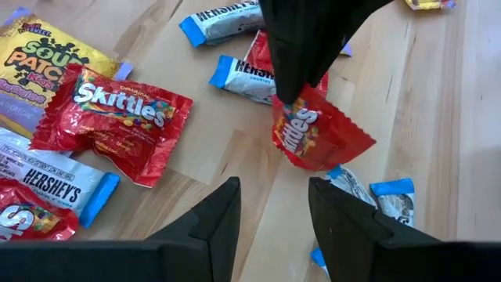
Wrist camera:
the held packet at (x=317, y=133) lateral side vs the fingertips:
right
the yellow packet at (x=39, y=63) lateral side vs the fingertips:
left
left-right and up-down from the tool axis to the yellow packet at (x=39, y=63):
6in left, 2in up
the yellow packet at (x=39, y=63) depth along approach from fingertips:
3in
